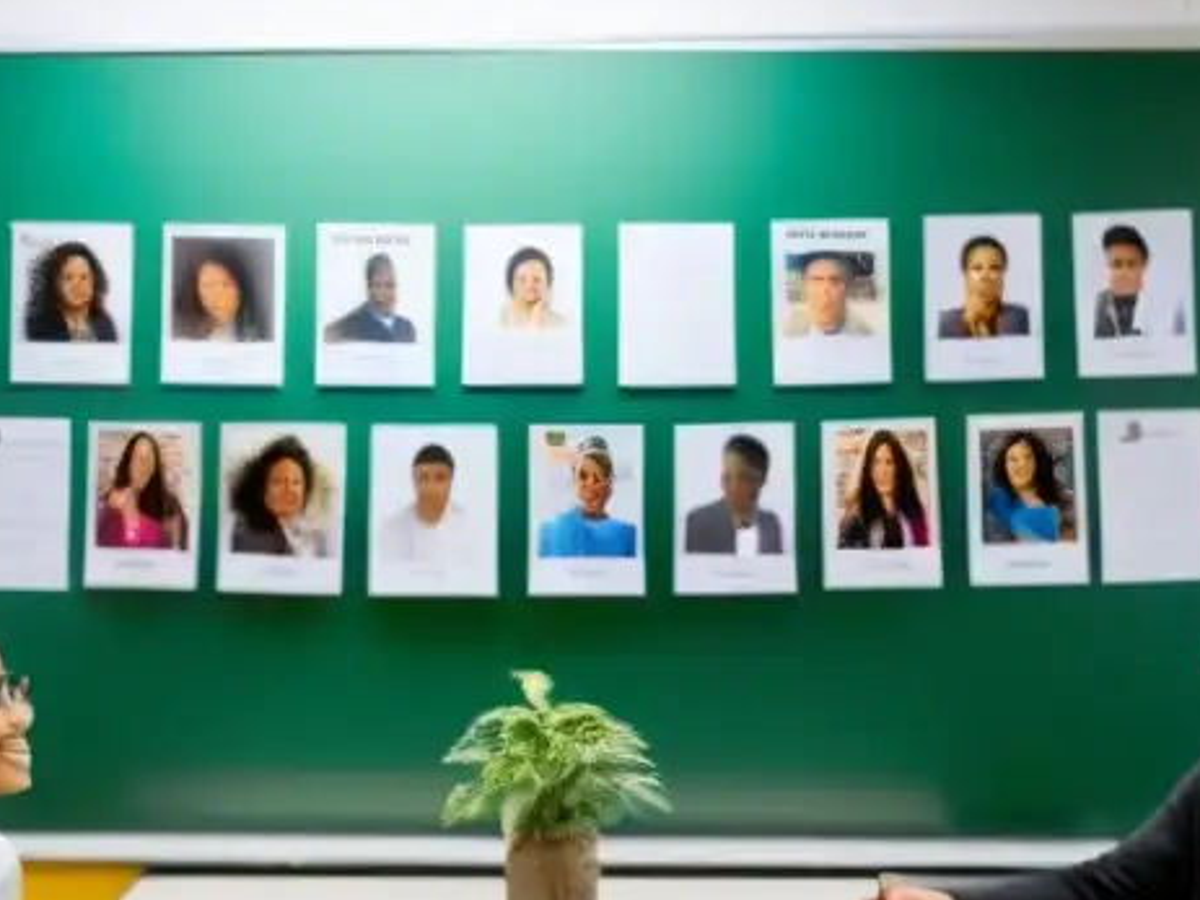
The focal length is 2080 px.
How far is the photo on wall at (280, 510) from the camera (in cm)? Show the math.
Edge pixels: (280, 423), (280, 595)
Real size ≈ 29.7 cm
Apparent size = 595 − 423 = 172 px
Distance = focal length × real size ÷ apparent size = 2080 × 29.7 ÷ 172 = 359.2 cm
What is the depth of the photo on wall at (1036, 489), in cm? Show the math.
Edge pixels: (1028, 414), (1028, 586)
Real size ≈ 29.7 cm
Apparent size = 586 − 414 = 172 px
Distance = focal length × real size ÷ apparent size = 2080 × 29.7 ÷ 172 = 359.2 cm
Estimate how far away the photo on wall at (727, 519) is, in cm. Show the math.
Edge pixels: (734, 425), (734, 596)
Real size ≈ 29.5 cm
Apparent size = 596 − 425 = 171 px
Distance = focal length × real size ÷ apparent size = 2080 × 29.5 ÷ 171 = 358.8 cm
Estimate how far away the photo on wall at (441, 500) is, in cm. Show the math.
Edge pixels: (433, 424), (433, 596)
Real size ≈ 29.7 cm
Apparent size = 596 − 424 = 172 px
Distance = focal length × real size ÷ apparent size = 2080 × 29.7 ÷ 172 = 359.2 cm
